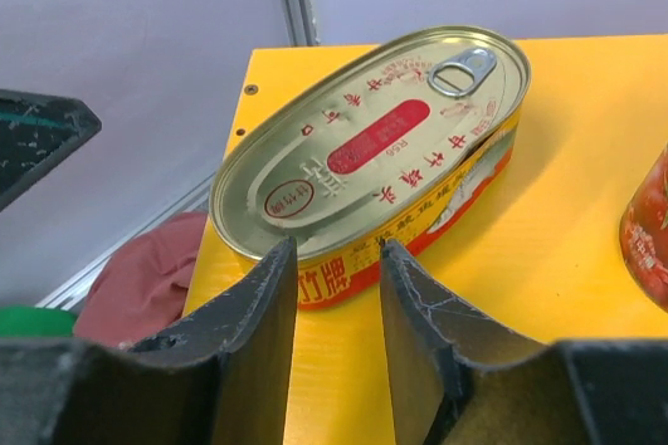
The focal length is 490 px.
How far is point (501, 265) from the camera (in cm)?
20.0
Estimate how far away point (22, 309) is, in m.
0.57
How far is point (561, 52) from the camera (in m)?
0.27
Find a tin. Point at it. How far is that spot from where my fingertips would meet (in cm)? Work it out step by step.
Where the fingertips would meet: at (337, 253), depth ≈ 14.9 cm
Tin: at (381, 155), depth ≈ 18.9 cm
Forward = object depth - fingertip depth = 18.9 - 14.9 = 4.0 cm
Right of the fingertips ≈ 1.7 cm
Down from the fingertips ≈ -3.3 cm
Straight-line distance = sqrt(forward^2 + right^2 + down^2) = sqrt(4.0^2 + 1.7^2 + (-3.3)^2) = 5.5 cm
